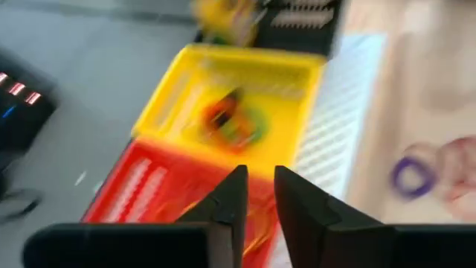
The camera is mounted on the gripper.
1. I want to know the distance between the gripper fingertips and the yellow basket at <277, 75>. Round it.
approx. 16 cm
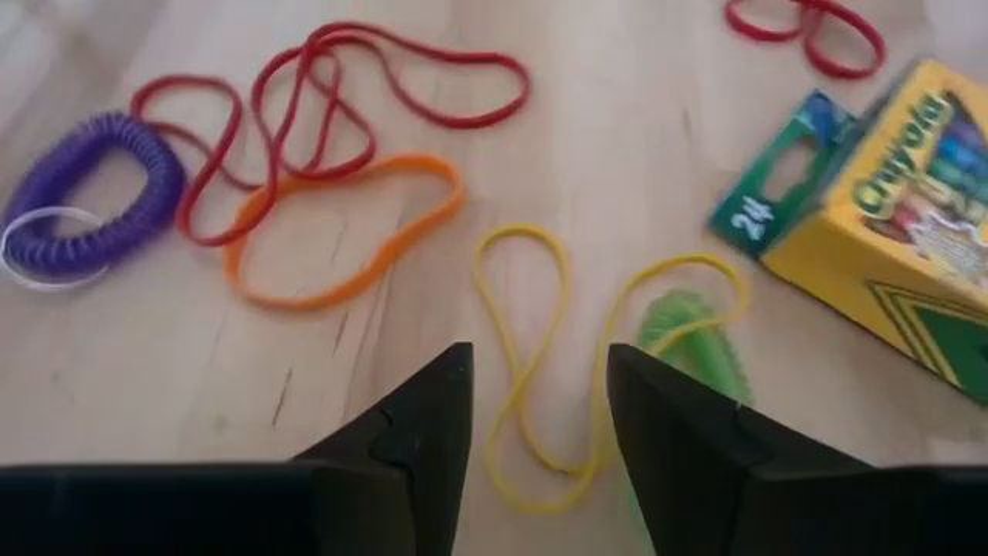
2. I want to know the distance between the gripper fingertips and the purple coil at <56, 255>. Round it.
approx. 14 cm
